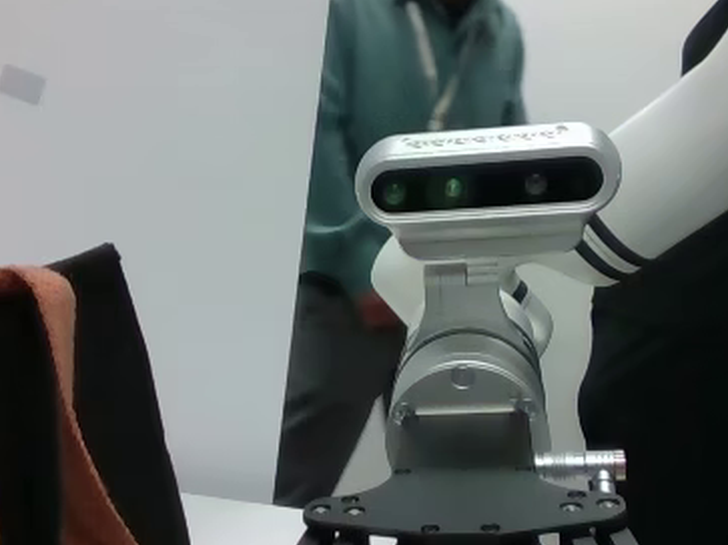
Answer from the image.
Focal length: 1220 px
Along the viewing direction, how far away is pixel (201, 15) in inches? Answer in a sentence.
Pixel (201, 15) has a depth from the camera of 31.6 inches.

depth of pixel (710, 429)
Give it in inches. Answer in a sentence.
The range from the camera to pixel (710, 429) is 35.3 inches.

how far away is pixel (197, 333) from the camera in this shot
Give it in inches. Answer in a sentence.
Measured from the camera, pixel (197, 333) is 32.7 inches away.

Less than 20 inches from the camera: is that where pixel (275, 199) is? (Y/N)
N

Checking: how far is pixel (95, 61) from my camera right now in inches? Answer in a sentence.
Relative to the camera, pixel (95, 61) sits at a depth of 31.6 inches.

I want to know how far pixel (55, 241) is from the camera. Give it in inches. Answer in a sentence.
As far as I can tell, pixel (55, 241) is 32.0 inches from the camera.

